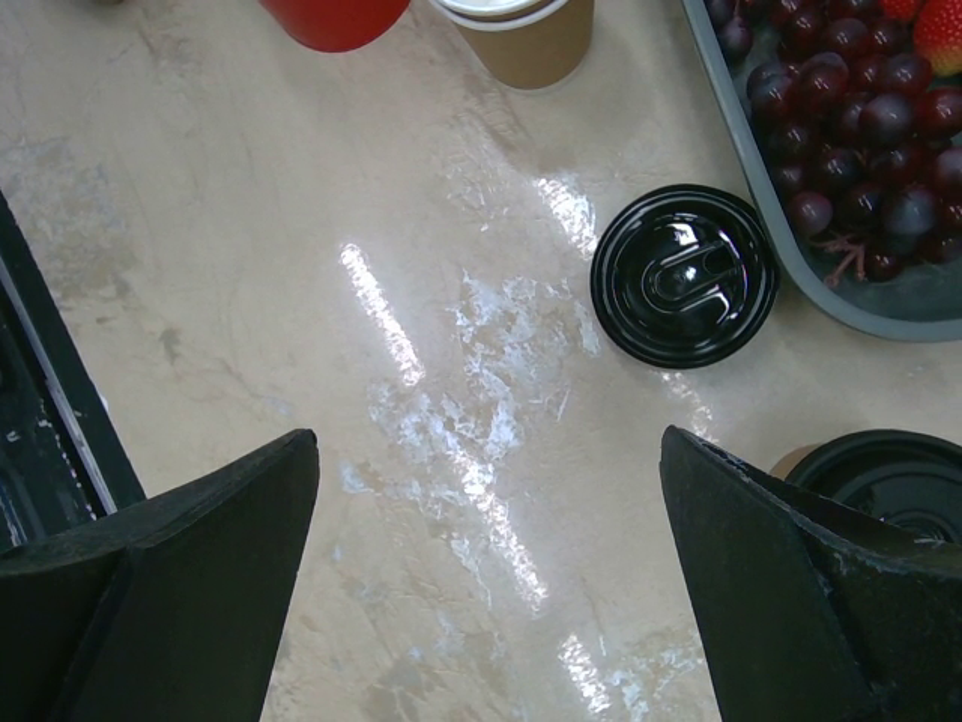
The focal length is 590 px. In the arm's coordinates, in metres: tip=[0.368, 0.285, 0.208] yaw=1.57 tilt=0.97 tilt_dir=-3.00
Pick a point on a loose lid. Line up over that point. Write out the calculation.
Loose lid: at (686, 277)
Where the gripper would land: (564, 427)
Gap right in the picture ≈ 0.066 m
Gap up in the picture ≈ 0.077 m
Picture right, in the arm's axes = (cos(yaw), sin(yaw)) = (cos(1.57), sin(1.57)) = (0.001, 1.000)
Picture up, in the arm's axes = (-sin(yaw), cos(yaw)) = (-1.000, 0.001)
Move = gap right · picture right + gap up · picture up = 0.066 · (0.001, 1.000) + 0.077 · (-1.000, 0.001) = (-0.077, 0.066) m
New position = tip + move = (0.368, 0.285) + (-0.077, 0.066) = (0.291, 0.351) m
Length of the move = √((-0.077)² + 0.066²) = 0.101 m
Already lined up (within 0.02 m)? 0.101 ≥ 0.02, so no
